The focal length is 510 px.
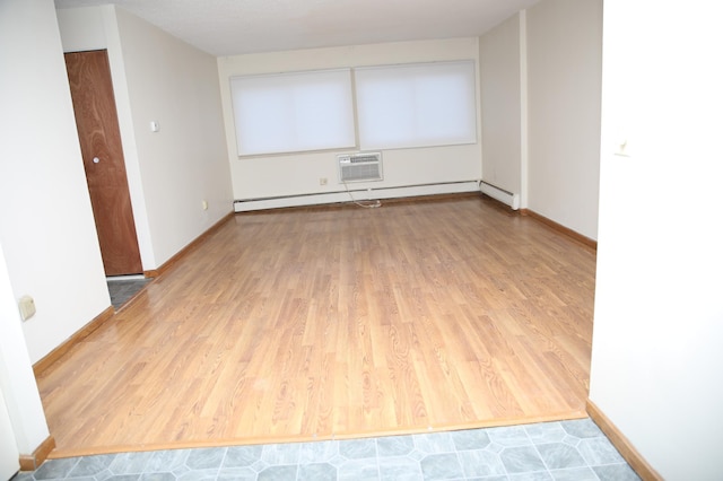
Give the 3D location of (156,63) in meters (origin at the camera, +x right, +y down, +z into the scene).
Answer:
(-1.98, -1.71, 4.96)

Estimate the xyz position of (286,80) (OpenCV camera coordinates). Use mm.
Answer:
(-1076, -2289, 7352)

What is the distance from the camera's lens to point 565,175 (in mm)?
4988

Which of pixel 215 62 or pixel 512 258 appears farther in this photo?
pixel 215 62

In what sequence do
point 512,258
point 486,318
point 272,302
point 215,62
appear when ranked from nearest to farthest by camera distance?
1. point 486,318
2. point 272,302
3. point 512,258
4. point 215,62

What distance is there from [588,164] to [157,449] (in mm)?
3980

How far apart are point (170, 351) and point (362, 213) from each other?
4213 mm

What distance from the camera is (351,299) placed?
365cm

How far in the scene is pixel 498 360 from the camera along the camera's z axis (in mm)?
2629

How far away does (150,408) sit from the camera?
2.39m

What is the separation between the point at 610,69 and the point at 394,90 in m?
5.88

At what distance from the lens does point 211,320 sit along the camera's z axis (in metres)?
3.45

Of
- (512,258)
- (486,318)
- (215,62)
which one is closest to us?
(486,318)

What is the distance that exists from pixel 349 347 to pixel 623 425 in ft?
4.75

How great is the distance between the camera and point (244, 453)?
2.02 meters

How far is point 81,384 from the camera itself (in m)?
2.67

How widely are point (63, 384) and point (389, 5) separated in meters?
4.08

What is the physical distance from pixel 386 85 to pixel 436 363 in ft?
18.3

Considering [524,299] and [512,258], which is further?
[512,258]

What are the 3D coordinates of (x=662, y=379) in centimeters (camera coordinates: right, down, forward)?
(95, 44, 162)

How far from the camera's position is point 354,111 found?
749 cm

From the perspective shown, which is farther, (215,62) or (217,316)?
(215,62)

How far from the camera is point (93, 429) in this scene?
225 centimetres
